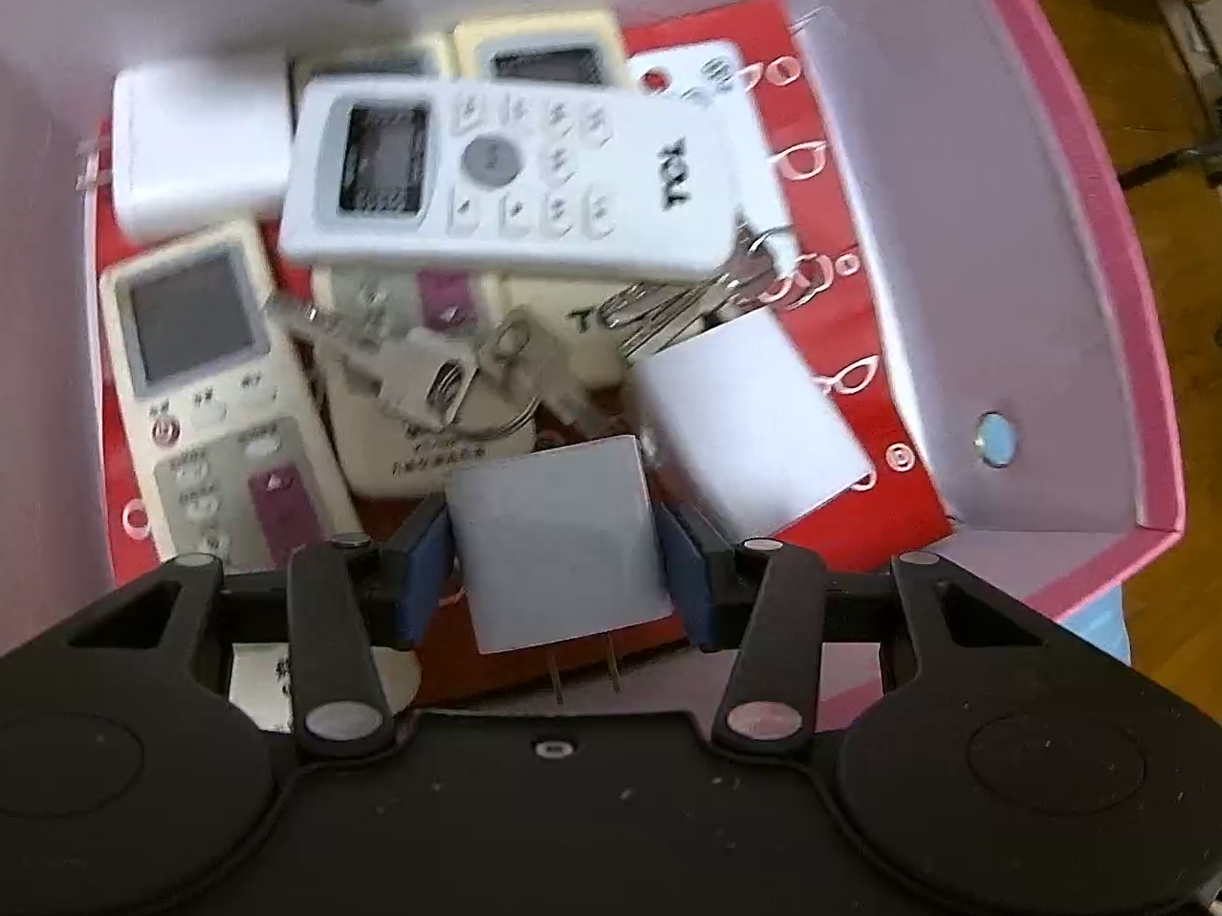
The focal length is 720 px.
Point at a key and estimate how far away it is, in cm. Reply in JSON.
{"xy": [425, 370], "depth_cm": 18.1}
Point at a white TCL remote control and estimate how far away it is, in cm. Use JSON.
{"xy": [404, 172], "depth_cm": 18.1}
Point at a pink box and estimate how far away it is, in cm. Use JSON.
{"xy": [989, 207], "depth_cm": 18.6}
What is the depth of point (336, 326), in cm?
18.0
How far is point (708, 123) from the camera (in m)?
0.201
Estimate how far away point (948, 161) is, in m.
0.198
